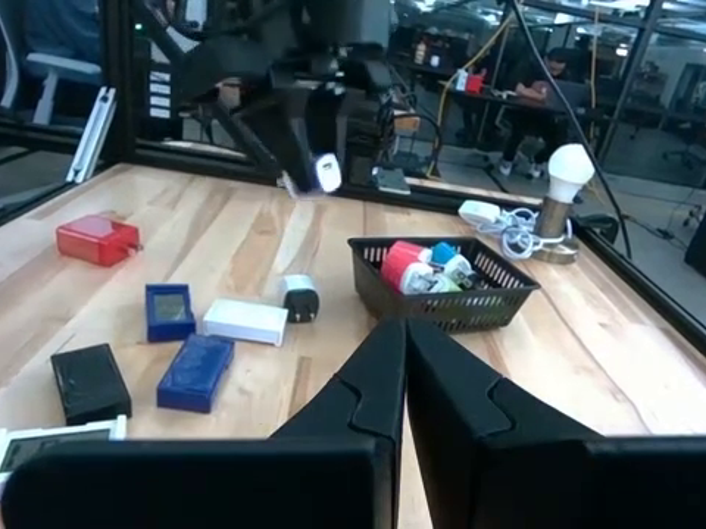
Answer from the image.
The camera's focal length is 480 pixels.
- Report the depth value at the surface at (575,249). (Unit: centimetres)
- Its depth is about 66.3 centimetres.
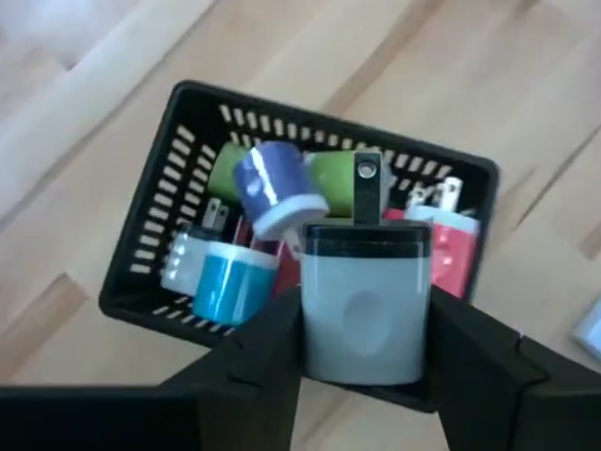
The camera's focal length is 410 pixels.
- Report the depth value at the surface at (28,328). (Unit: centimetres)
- Its depth is about 23.9 centimetres.
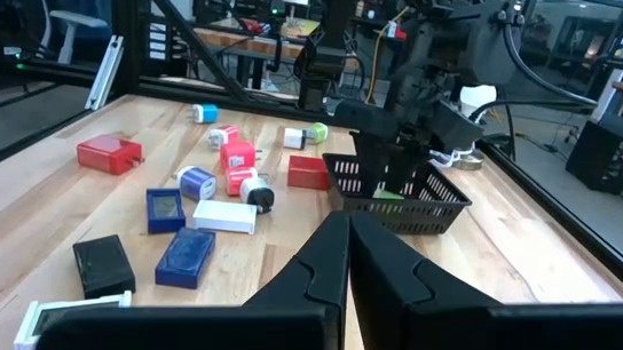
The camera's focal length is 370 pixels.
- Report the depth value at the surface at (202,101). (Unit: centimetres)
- Its depth is about 74.4 centimetres.
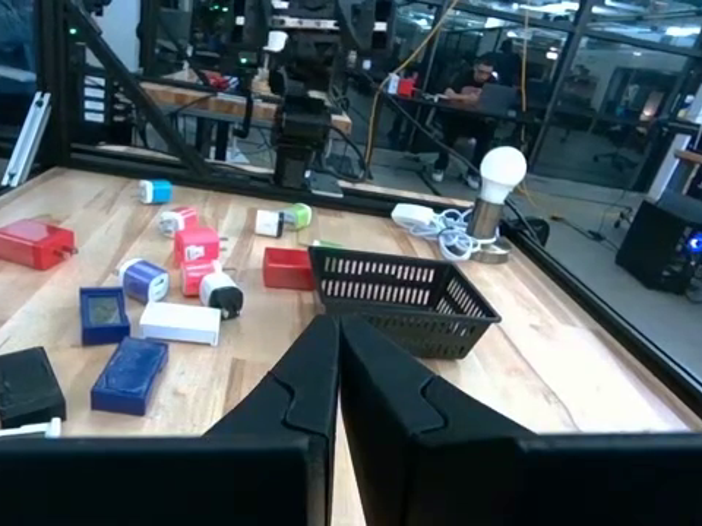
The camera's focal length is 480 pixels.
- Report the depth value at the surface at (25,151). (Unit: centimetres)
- Its depth is about 59.7 centimetres.
